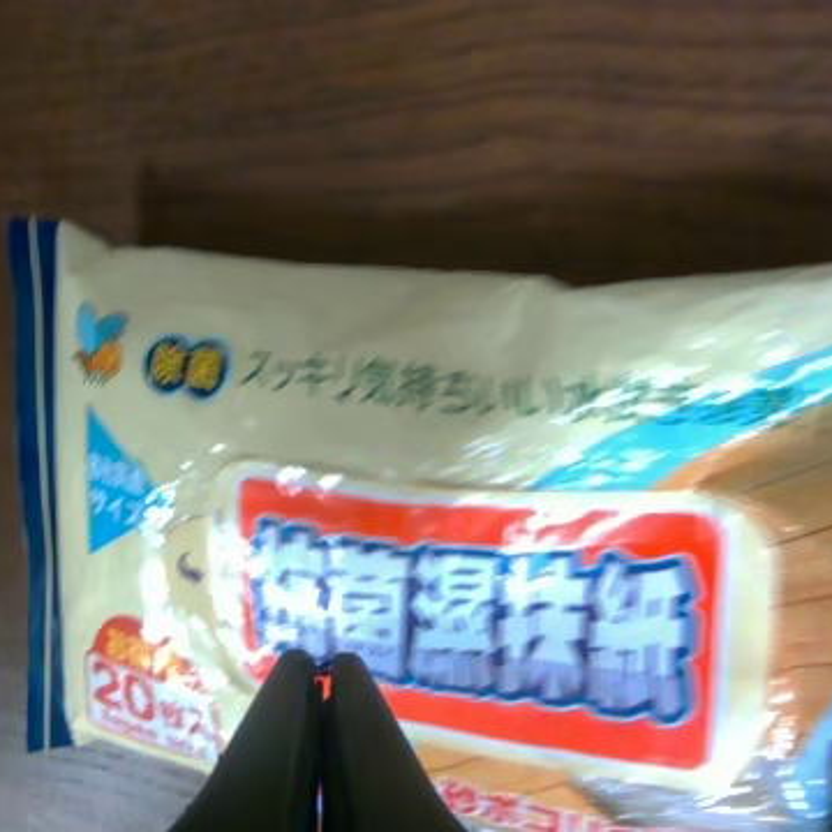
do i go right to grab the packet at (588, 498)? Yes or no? Yes
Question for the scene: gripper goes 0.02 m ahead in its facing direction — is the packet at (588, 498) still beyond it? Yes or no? Yes
